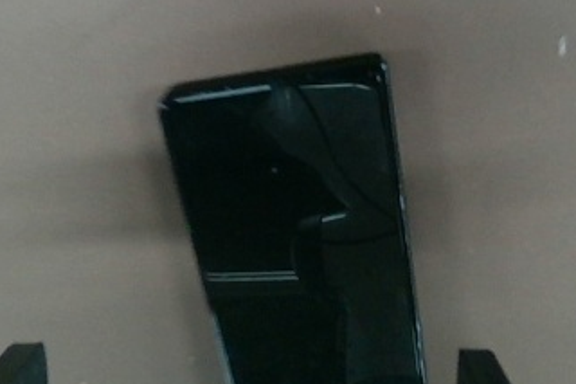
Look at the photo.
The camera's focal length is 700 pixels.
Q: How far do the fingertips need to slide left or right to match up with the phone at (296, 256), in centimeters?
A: right: 0.8
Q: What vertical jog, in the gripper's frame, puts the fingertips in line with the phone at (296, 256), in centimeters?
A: up: 0.6
